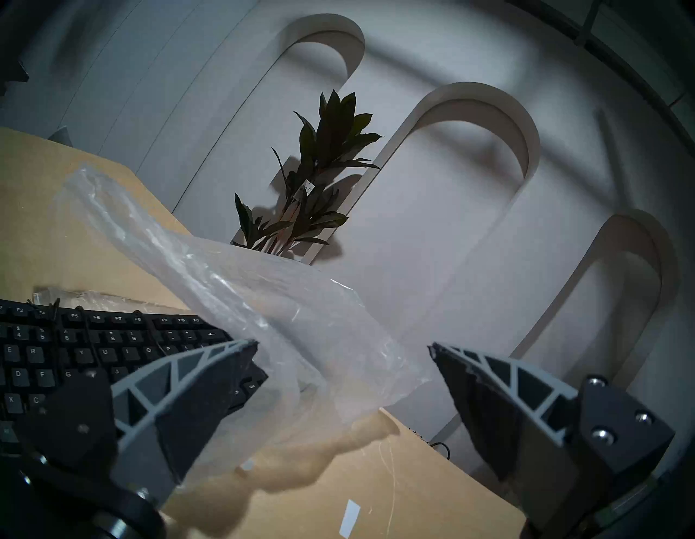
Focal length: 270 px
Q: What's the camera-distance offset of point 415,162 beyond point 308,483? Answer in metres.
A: 1.46 metres
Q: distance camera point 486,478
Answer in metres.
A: 1.51 metres
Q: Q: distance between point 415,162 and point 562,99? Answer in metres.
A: 1.00 metres
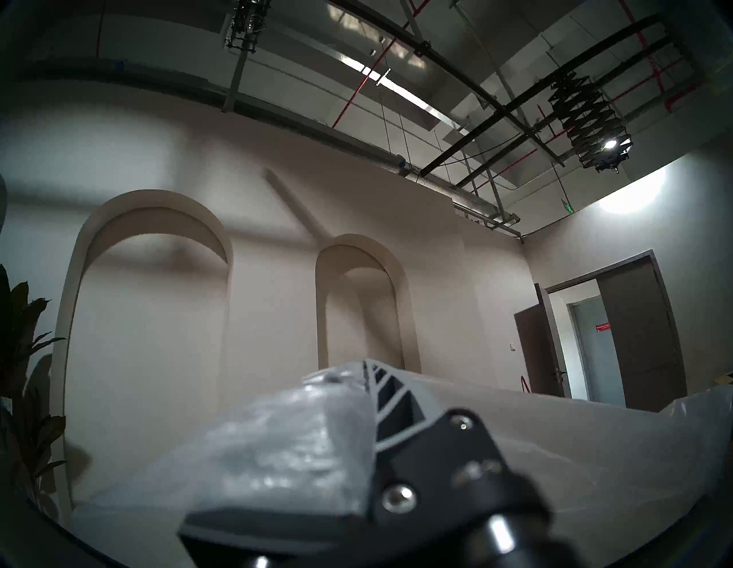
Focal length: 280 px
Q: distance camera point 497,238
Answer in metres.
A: 3.66 metres
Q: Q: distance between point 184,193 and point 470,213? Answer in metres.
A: 3.14 metres
